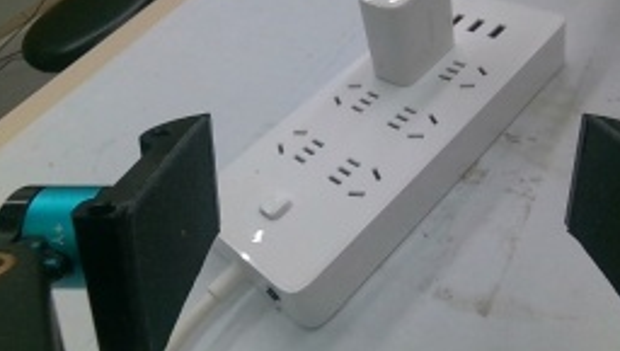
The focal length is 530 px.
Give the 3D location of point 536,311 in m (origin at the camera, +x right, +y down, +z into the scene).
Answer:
(0.090, 0.054, 0.206)

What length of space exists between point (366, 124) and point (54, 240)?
0.641 ft

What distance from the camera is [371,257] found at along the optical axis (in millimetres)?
232

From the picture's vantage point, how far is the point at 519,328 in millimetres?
203

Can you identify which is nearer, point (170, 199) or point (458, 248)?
point (170, 199)

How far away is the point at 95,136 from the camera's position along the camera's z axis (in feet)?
1.24

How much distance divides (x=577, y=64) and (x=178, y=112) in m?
0.26

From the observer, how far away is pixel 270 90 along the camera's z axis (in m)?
0.36

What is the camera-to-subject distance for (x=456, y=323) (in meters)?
0.21

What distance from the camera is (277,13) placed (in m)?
0.43

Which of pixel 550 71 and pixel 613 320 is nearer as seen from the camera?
pixel 613 320

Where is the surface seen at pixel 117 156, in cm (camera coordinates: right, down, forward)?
(-12.6, -1.3, 35.4)

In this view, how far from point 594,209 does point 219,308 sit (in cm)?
18.6

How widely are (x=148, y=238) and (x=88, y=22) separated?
1147 mm

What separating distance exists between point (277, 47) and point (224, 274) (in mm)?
207

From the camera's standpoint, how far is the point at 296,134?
272mm

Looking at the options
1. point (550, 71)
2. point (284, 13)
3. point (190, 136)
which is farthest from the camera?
point (284, 13)

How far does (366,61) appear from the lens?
0.981ft

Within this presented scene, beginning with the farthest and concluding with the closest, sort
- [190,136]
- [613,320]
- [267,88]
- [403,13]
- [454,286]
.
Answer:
[267,88] → [403,13] → [454,286] → [613,320] → [190,136]

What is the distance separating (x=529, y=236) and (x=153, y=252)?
0.19 metres

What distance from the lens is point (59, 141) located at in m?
0.39

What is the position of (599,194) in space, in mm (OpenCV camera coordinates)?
(55, 4, 97)

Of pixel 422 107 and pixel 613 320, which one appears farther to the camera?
pixel 422 107
